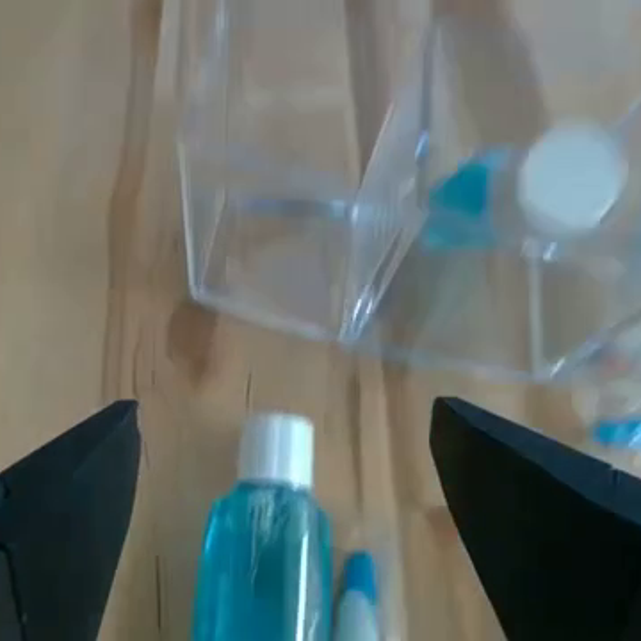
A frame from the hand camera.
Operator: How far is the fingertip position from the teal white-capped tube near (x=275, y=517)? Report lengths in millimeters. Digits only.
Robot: 47
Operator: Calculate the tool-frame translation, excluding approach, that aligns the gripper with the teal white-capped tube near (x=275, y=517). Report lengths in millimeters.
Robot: 2 to the left; 41 down
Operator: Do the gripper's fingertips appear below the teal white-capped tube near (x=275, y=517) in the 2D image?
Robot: no
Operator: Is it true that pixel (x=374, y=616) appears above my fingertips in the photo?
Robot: no
